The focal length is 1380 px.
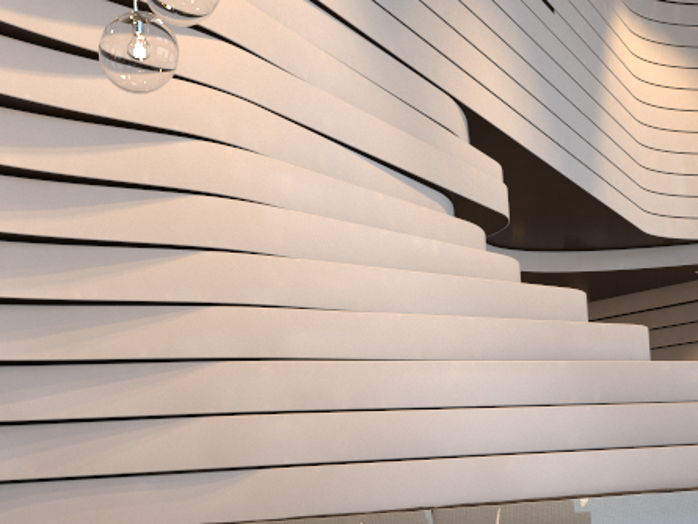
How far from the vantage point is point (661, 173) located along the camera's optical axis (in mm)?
11602

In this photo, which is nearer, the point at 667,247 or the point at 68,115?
the point at 68,115

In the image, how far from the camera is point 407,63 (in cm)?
642

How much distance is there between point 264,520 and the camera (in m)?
4.49

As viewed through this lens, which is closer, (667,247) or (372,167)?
(372,167)

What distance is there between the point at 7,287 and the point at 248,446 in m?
0.95

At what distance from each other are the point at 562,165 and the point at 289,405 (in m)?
4.67

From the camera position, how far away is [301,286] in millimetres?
4808

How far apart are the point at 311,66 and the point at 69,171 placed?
146 centimetres

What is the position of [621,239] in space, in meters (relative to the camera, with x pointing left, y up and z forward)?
(-2.22, 0.17, 11.48)

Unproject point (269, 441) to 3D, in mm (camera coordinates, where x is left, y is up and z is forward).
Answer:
(265, -593, 4548)

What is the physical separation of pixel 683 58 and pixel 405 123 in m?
6.27

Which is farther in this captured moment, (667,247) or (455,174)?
(667,247)

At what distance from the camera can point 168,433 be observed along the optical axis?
441 cm

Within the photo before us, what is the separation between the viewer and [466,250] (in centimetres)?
589

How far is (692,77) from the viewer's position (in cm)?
1197

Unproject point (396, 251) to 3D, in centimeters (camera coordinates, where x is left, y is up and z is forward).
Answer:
(-18, 3, 543)

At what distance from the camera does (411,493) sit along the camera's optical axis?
474cm

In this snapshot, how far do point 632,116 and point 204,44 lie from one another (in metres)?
7.15

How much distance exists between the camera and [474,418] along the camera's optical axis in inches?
198

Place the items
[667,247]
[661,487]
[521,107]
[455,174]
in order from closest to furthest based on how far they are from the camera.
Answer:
[661,487] → [455,174] → [521,107] → [667,247]

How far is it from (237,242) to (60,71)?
834 mm

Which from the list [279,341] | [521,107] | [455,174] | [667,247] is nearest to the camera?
[279,341]
